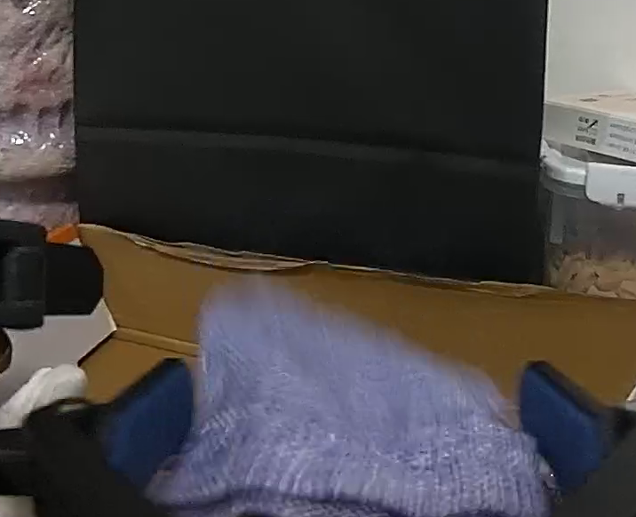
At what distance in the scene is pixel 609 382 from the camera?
0.295 m

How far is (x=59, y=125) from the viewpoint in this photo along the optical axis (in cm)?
36.7

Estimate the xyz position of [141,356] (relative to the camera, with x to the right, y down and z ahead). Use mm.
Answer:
(-101, 57, 367)

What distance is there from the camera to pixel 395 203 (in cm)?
31.2

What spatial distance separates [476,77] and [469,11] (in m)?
0.029

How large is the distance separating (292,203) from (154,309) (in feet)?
0.348

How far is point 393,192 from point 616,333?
126 mm

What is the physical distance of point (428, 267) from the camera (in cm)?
31.8

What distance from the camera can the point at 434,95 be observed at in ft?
0.943

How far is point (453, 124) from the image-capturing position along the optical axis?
28.9 cm

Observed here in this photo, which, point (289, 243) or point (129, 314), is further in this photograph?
point (129, 314)

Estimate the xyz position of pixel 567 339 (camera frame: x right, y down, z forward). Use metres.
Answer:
(0.116, 0.039, 0.294)

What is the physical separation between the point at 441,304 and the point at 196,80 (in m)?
0.165

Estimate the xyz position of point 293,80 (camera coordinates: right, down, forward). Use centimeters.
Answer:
(-1.2, -8.5, 30.9)

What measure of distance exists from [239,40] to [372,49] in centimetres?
6.8

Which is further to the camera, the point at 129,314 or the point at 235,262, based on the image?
the point at 129,314

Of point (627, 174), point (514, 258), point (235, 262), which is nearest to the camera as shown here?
point (627, 174)

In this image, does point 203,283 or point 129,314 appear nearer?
point 203,283

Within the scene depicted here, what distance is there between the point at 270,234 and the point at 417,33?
127mm

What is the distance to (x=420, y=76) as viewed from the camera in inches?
11.27

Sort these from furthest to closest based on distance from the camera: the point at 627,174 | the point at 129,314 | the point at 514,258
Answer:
the point at 129,314, the point at 514,258, the point at 627,174

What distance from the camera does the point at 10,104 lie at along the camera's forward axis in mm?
350

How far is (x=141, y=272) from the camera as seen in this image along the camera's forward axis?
14.19 inches
